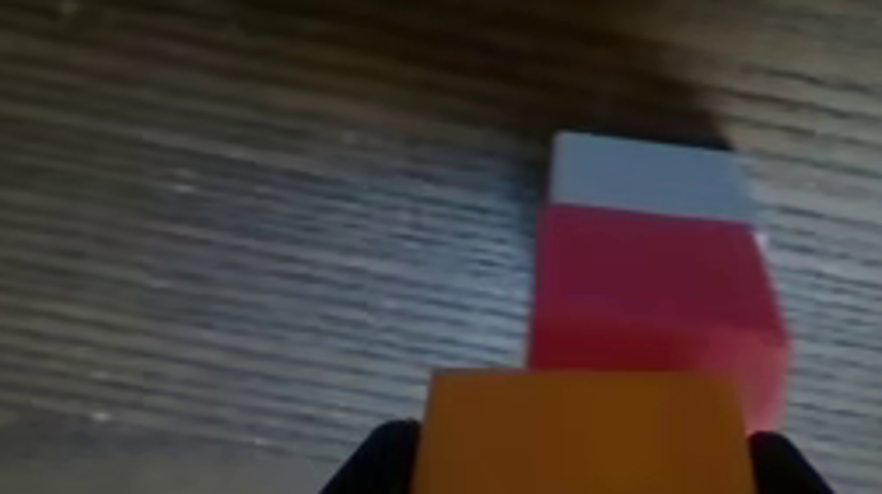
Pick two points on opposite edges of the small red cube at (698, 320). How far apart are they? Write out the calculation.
Physical size ~ 2.5 cm
Opposite edges: (536, 300), (787, 331)
Size in pixels = sqrt((787 - 536)**2 + (331 - 300)**2) = 253 px
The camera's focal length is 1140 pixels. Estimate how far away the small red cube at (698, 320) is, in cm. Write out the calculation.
Depth = focal length * physical size / size in pixels = 1140 * 2.5 / 253 = 11.3 cm
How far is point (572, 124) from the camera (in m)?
0.160
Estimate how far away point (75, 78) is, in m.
0.158
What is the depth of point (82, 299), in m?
0.168
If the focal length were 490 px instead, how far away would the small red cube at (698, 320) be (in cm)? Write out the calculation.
Depth = focal length * physical size / size in pixels = 490 * 2.5 / 253 = 4.8 cm
